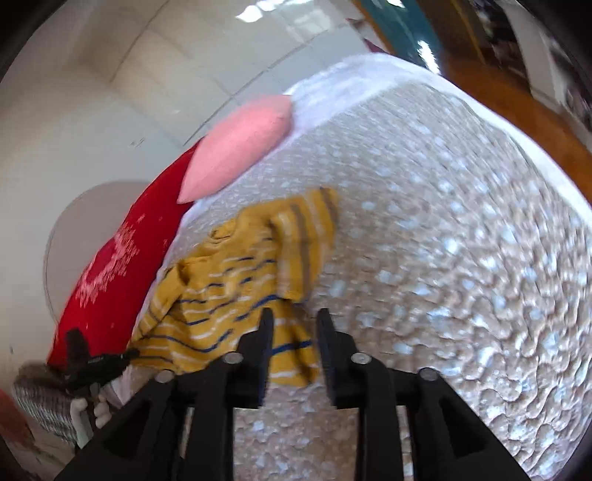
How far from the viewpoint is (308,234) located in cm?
25.6

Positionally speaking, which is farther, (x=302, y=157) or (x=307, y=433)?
(x=302, y=157)

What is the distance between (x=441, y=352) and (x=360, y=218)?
0.565 feet

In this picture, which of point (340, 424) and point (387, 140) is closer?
point (340, 424)

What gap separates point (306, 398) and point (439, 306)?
0.14 m

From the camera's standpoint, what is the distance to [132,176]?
1.54 meters

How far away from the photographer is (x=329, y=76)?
818mm

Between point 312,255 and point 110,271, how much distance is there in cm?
69.7

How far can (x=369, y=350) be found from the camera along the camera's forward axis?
6.59 inches

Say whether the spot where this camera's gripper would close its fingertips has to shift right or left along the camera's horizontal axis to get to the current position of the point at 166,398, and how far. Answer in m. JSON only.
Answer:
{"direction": "left", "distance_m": 0.044}

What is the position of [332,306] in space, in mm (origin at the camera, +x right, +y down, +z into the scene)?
(39, 50, 216)

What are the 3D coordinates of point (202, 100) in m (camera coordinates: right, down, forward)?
(-0.846, -1.461, 1.664)

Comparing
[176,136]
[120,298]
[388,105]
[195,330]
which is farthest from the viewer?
[176,136]

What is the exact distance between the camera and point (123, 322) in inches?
22.09

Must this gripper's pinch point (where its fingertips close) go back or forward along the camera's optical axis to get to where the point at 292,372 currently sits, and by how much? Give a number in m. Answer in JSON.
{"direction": "forward", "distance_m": 0.048}

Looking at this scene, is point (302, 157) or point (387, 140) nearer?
point (387, 140)

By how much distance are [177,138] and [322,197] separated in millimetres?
2412

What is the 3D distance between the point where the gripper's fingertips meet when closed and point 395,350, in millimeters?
92

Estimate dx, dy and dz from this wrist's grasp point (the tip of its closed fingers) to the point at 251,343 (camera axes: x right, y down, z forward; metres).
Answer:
(-0.019, 0.002, -0.036)

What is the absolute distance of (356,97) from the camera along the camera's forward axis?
0.50 metres

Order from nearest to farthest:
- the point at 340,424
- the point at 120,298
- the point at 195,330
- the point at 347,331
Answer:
the point at 340,424, the point at 347,331, the point at 195,330, the point at 120,298

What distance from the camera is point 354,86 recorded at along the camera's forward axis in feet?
1.85

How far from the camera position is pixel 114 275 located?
0.57 meters

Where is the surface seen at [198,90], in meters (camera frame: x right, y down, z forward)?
(-0.879, -1.530, 1.576)

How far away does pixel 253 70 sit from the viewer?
1.47 metres

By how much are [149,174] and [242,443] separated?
2207 mm

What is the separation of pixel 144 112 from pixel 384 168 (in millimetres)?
2567
